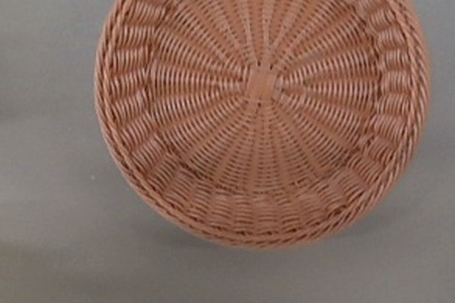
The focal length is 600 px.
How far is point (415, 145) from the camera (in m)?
0.533
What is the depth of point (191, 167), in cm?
58.6
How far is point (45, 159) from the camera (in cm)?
60.3
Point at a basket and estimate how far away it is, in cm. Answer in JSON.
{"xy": [261, 80], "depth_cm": 57.0}
